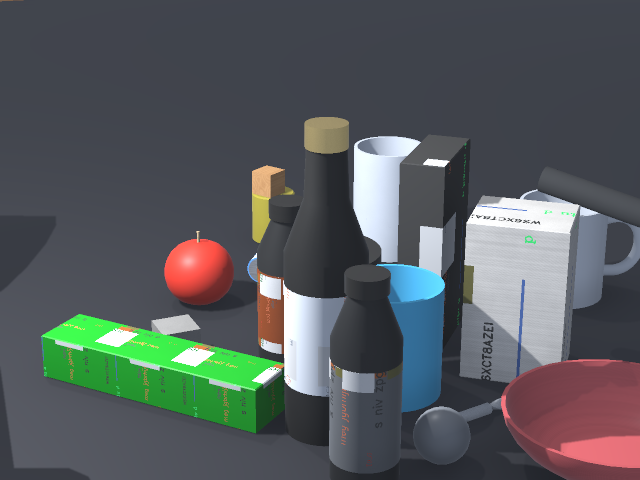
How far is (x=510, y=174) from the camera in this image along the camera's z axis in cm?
154.1

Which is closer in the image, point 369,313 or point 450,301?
point 369,313

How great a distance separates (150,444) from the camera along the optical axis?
95.3 cm

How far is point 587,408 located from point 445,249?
173 millimetres

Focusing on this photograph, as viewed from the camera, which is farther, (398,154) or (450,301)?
(398,154)

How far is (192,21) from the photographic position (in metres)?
2.360

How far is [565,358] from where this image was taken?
3.483 feet

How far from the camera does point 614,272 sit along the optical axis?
1.207 meters

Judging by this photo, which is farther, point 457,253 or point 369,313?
point 457,253

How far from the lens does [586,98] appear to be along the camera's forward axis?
1865 millimetres

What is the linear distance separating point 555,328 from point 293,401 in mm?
215

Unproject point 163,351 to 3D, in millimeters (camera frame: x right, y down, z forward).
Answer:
(-119, 85, 1013)

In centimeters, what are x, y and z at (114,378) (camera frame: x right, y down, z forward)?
(-15.7, 10.6, 101.7)

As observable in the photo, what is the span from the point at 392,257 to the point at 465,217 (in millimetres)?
174

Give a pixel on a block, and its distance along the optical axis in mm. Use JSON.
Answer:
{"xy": [268, 181], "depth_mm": 1302}

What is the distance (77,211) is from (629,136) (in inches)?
28.06

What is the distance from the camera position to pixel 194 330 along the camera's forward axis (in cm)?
106.2

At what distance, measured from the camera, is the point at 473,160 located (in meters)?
1.592
